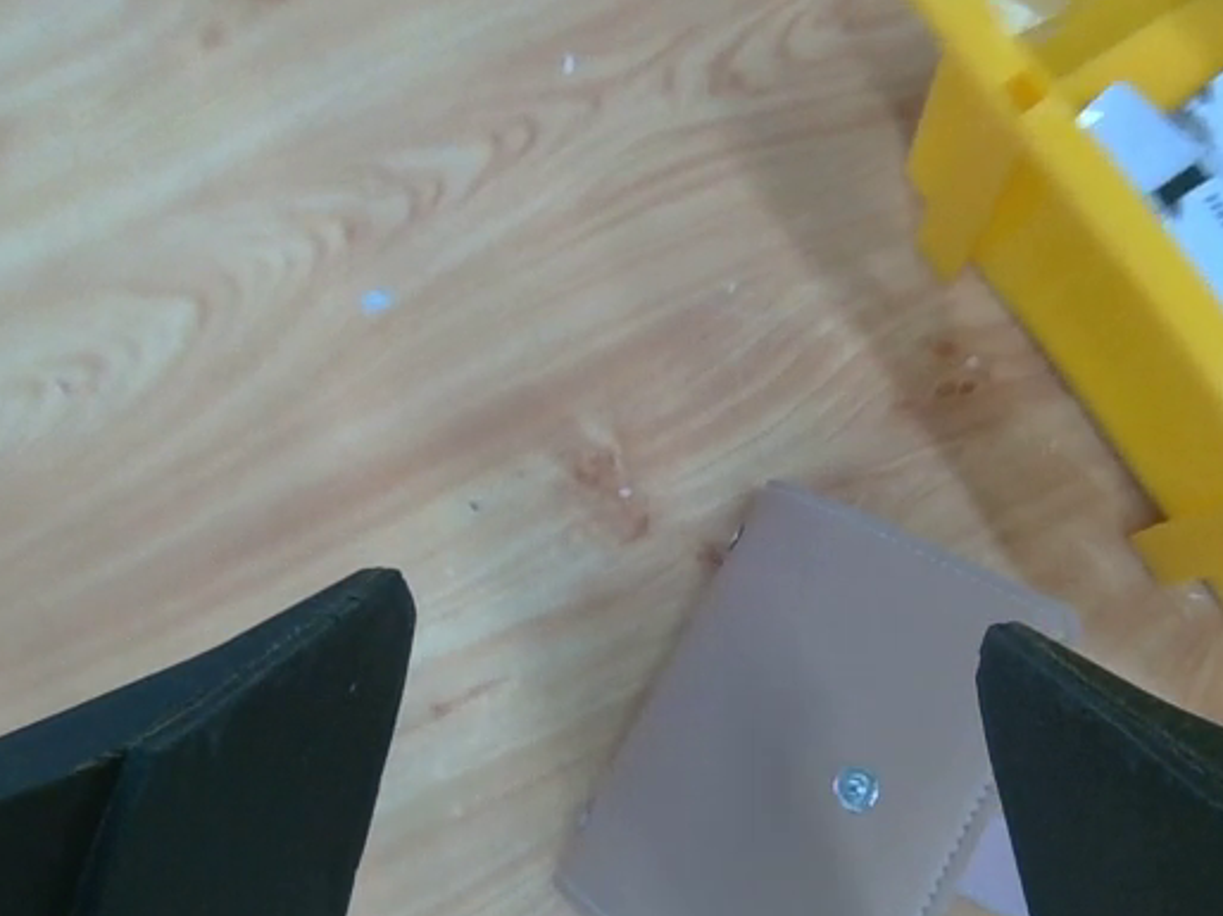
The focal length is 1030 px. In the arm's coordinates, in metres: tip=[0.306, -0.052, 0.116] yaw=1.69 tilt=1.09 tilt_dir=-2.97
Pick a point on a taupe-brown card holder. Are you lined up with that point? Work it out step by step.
Taupe-brown card holder: pixel (776, 786)
Going straight down, the gripper lands at: (718, 672)
Error right in the picture ~ 0.012 m
Error up in the picture ~ -0.024 m
Picture right, in the arm's axes = (cos(yaw), sin(yaw)) = (cos(1.69), sin(1.69)) = (-0.119, 0.993)
Picture up, in the arm's axes = (-sin(yaw), cos(yaw)) = (-0.993, -0.119)
Move = error right * picture right + error up * picture up = 0.012 * (-0.119, 0.993) + (-0.024) * (-0.993, -0.119) = (0.022, 0.015) m
New position = tip + move = (0.306, -0.052) + (0.022, 0.015) = (0.328, -0.037) m
Length of the move = sqrt(0.022**2 + 0.015**2) = 0.027 m
Lined up (within 0.02 m)? 0.027 >= 0.02, so no
